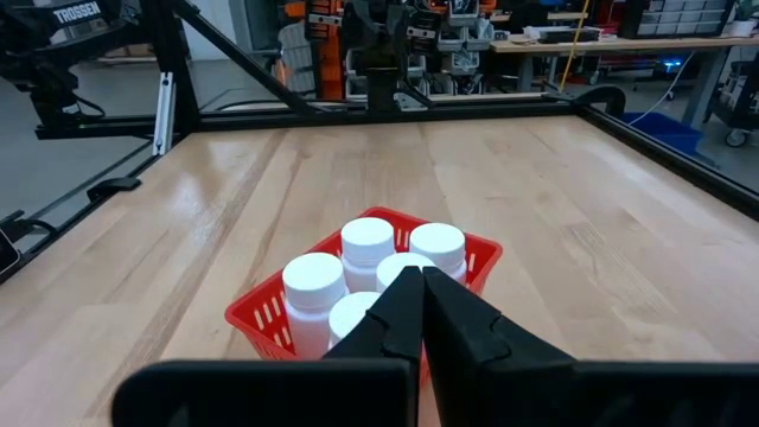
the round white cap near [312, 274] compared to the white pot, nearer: The round white cap
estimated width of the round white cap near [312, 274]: 3 centimeters
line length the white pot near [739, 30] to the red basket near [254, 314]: 313 centimeters
